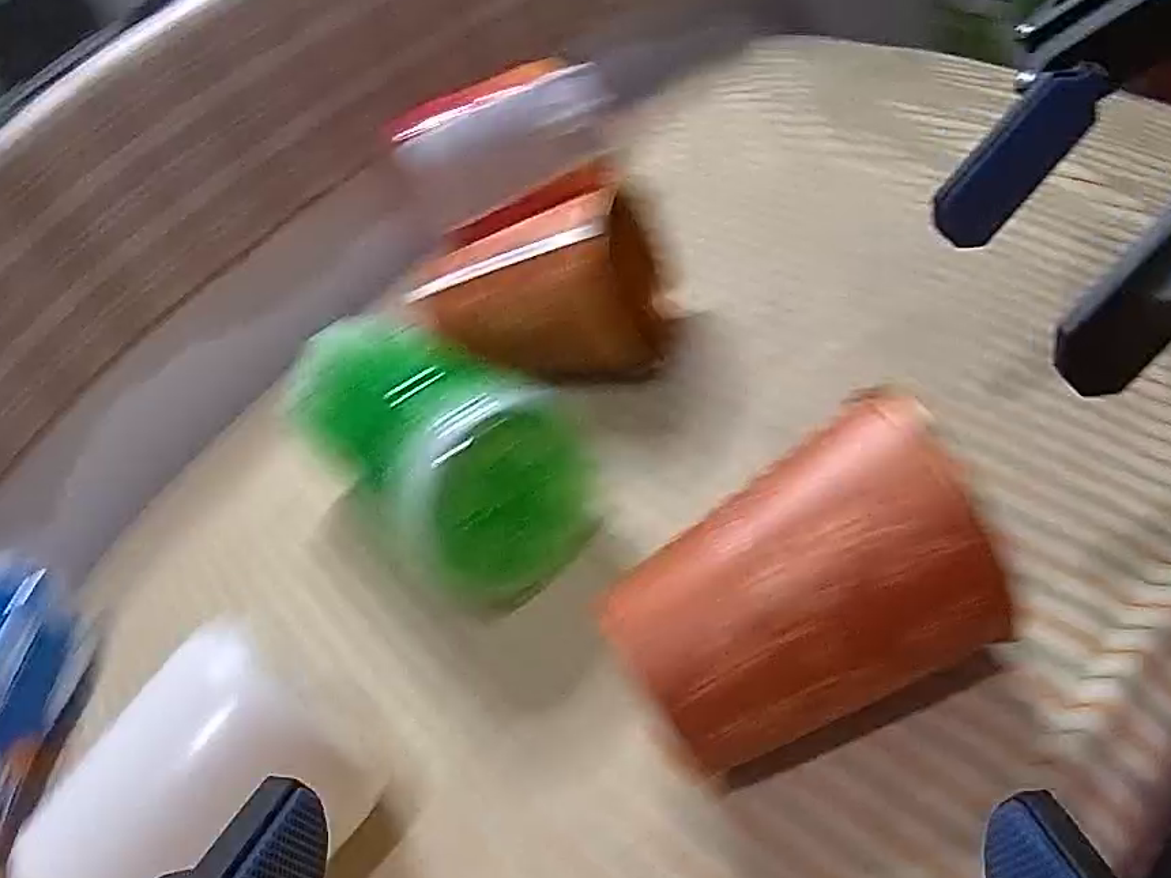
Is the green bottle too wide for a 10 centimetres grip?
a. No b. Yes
a
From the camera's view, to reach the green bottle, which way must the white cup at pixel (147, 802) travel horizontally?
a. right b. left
a
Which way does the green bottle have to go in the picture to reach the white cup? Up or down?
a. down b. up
a
